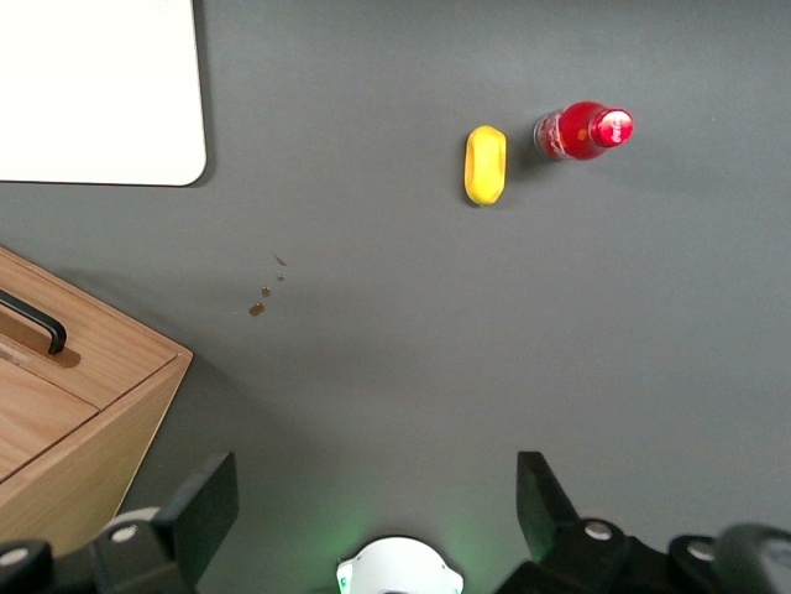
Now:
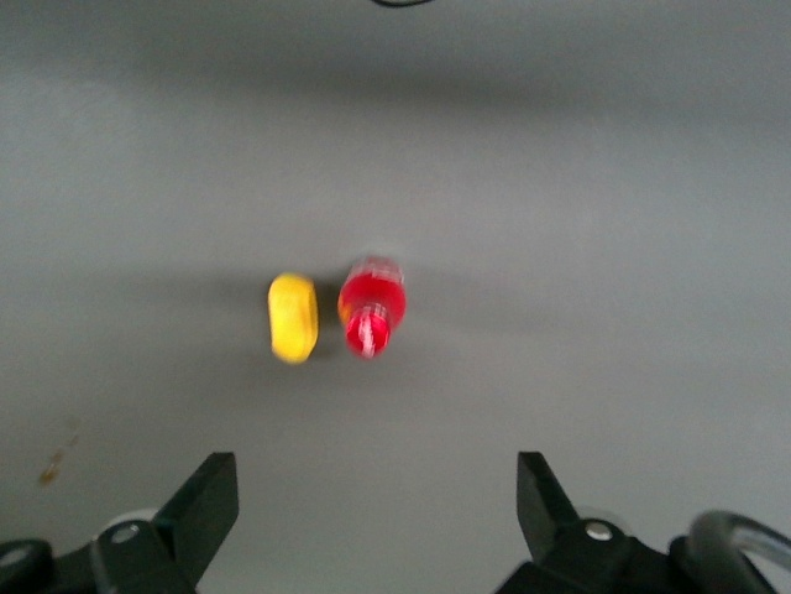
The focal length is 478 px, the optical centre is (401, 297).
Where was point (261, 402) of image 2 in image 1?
[444, 248]
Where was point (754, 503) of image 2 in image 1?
out of view
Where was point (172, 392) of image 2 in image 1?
[369, 236]
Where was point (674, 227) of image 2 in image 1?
out of view
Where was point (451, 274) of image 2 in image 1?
hidden
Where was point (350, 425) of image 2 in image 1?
[519, 272]
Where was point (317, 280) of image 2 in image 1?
[507, 133]
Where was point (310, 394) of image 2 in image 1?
[488, 241]
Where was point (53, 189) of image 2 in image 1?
[288, 49]
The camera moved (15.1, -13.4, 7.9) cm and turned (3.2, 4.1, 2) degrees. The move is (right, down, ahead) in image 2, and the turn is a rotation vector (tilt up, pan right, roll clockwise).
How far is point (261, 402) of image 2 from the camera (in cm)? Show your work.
In image 1: (444, 248)
Lens distortion: small
Corrected for the turn = (444, 248) rotated by (-3.2, -4.1, -2) degrees = (408, 274)
Disparity in x = 408 - 261 = 147 px
Pixels from centre = 408 - 401 = 7 px
Depth = (focal length * move right - pixels from centre * move ahead) / disparity = (478 * 15.1 - 7 * 7.9) / 147 = (7217.8 - 55.3) / 147 = 7162.5 / 147 = 48.7 cm
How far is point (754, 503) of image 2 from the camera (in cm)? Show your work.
In image 1: out of view, so can't triangulate
Depth by eye: about 53.4 cm
